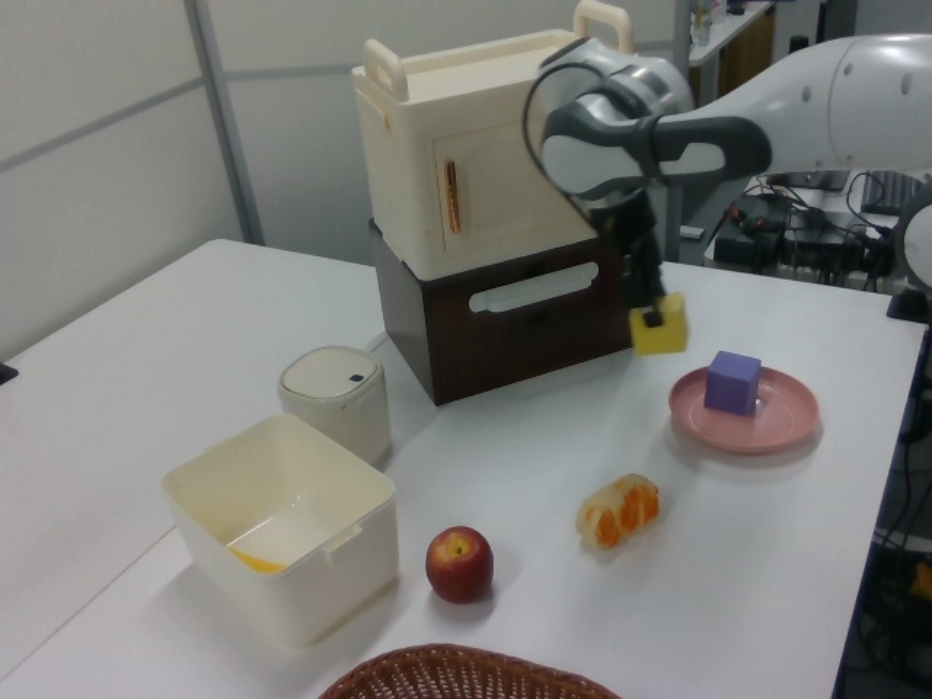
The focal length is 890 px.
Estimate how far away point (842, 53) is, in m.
0.72
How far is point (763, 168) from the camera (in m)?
0.78
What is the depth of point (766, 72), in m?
0.78
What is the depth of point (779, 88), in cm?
75.2
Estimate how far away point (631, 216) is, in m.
1.05
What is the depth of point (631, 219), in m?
1.05
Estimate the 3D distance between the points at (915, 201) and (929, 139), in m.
0.06
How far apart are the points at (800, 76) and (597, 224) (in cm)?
36.5
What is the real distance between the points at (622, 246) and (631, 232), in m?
0.02
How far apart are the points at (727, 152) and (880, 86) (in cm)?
13.4
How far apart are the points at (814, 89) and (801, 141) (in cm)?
4.4
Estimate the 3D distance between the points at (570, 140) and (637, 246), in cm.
23.6
